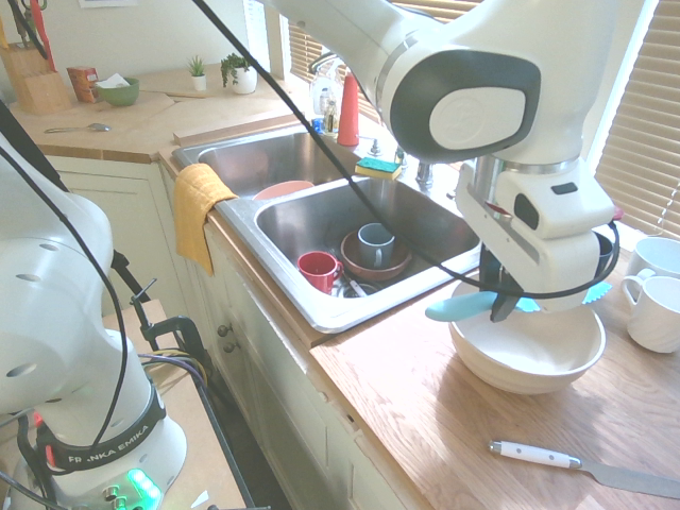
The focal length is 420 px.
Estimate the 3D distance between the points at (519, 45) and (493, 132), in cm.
6.0
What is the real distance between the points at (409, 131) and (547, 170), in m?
0.129
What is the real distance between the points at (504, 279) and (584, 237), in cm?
11.7
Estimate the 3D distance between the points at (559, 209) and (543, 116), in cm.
7.4
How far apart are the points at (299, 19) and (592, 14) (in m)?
0.220
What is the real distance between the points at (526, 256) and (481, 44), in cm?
19.2
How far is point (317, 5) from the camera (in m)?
0.346
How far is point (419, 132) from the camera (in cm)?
30.6
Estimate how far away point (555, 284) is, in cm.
35.0
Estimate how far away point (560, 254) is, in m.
0.339
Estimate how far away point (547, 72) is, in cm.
30.1
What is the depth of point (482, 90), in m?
0.287
